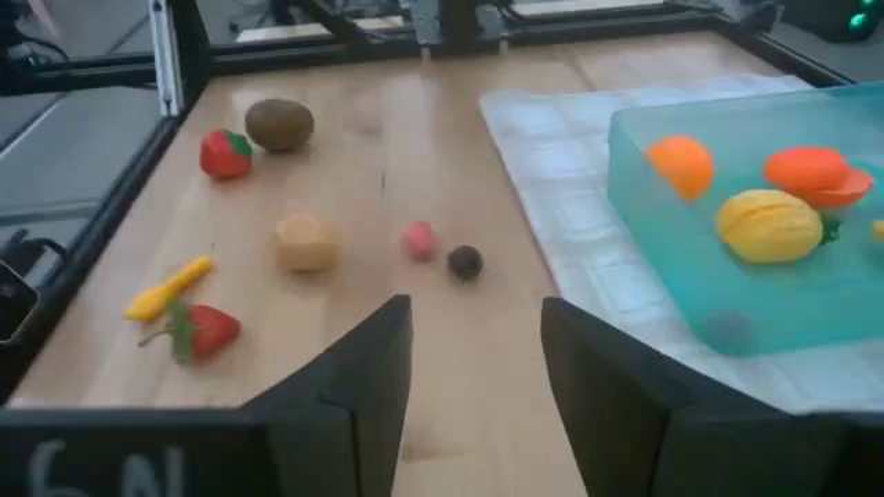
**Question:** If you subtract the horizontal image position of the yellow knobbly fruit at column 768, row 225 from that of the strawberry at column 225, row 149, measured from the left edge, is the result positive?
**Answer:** no

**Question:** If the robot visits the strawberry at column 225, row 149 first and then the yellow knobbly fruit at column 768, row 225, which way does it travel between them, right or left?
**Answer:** right

